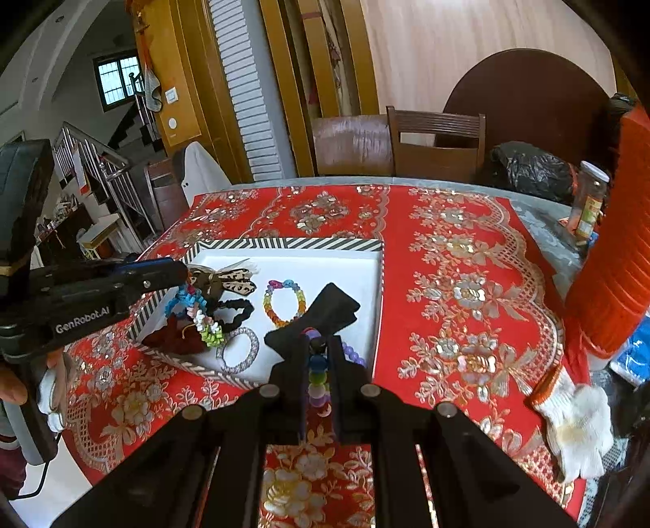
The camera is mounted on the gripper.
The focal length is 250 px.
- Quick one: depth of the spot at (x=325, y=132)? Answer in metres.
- Approximately 0.941 metres.
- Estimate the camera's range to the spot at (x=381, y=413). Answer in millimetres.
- Approximately 67 millimetres.
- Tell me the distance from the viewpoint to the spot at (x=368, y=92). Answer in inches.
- Approximately 31.0 inches.
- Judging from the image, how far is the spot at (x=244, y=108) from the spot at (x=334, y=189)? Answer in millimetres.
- Approximately 841 millimetres.
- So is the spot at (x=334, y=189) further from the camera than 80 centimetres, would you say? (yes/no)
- No.
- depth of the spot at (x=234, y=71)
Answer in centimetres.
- Approximately 84.1 centimetres.
